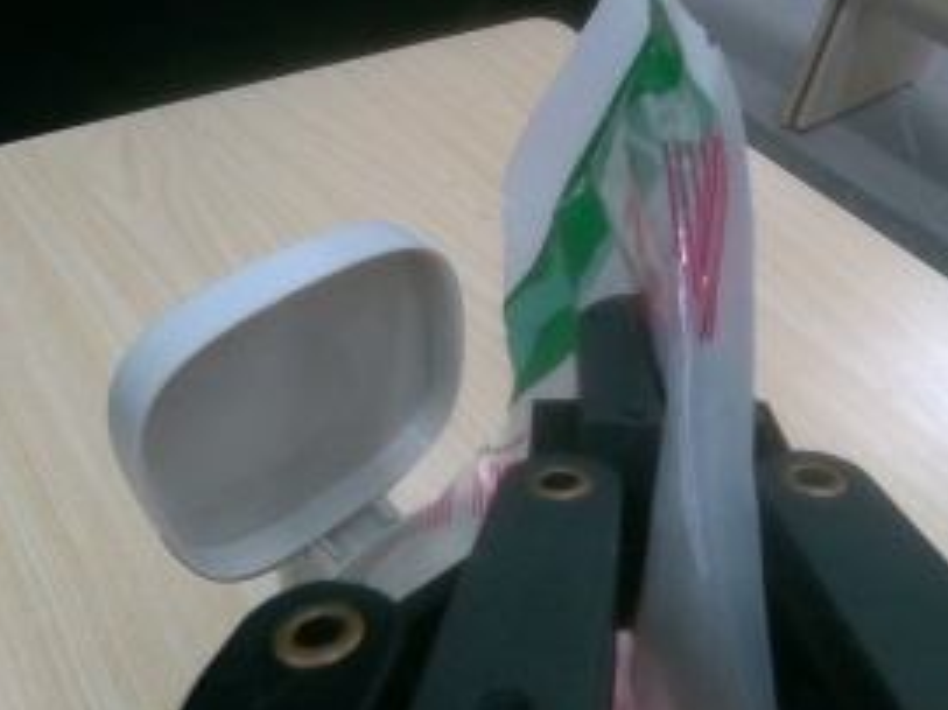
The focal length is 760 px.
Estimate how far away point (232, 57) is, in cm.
90.9
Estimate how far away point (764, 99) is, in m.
1.987
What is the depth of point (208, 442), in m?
0.143
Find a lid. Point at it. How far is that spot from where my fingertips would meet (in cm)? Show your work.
Where the fingertips would meet: pixel (628, 348), depth ≈ 11.2 cm
Lid: pixel (295, 393), depth ≈ 15.6 cm
Ahead = object depth − fingertip depth = 15.6 − 11.2 = 4.4 cm
Right of the fingertips ≈ -6.5 cm
Down from the fingertips ≈ 1.2 cm
Straight-line distance = √(ahead² + right² + down²) = √(4.4² + (-6.5)² + 1.2²) = 7.9 cm
